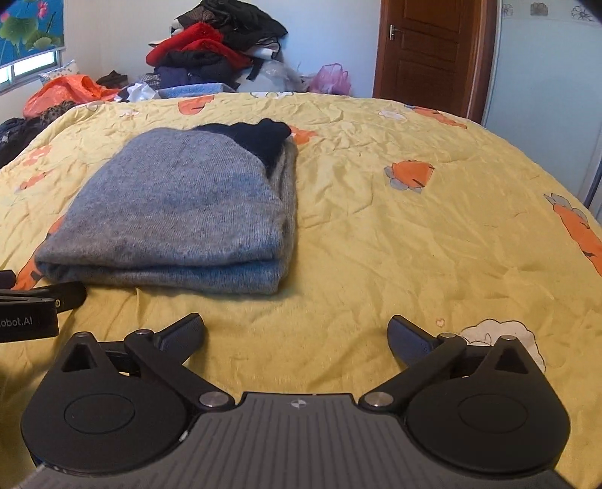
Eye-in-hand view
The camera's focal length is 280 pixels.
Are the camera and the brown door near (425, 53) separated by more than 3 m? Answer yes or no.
no
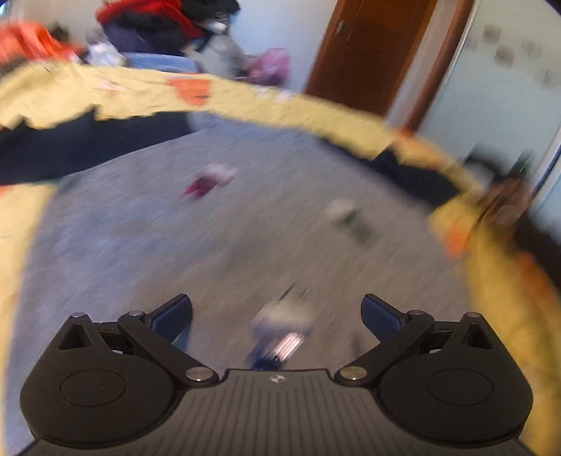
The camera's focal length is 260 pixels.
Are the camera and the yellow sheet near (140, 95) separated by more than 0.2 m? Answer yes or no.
yes
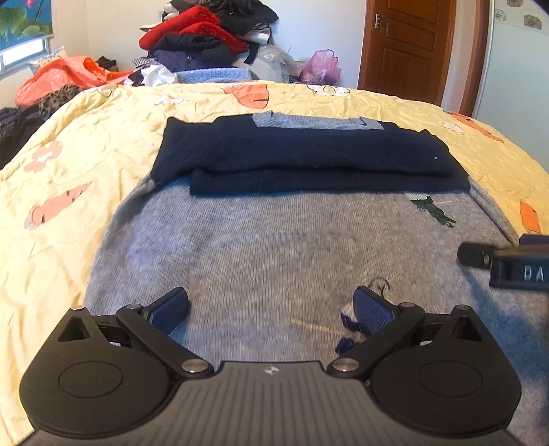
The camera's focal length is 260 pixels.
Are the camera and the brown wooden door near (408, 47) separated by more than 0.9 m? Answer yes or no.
yes
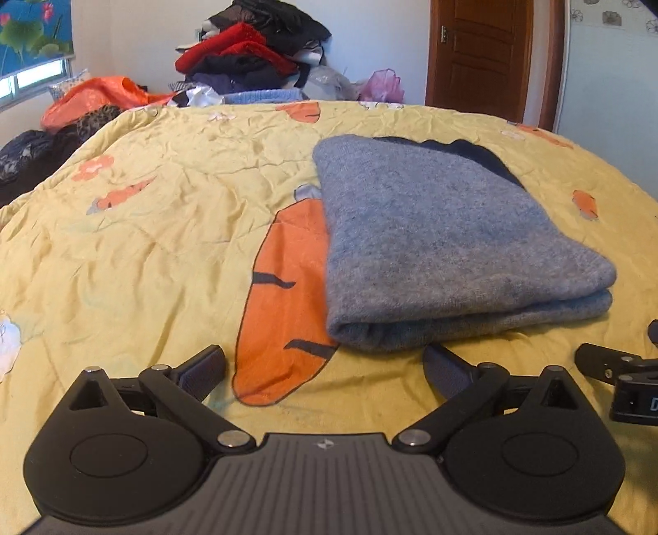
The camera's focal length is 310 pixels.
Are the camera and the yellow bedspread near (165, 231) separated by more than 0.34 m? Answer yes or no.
no
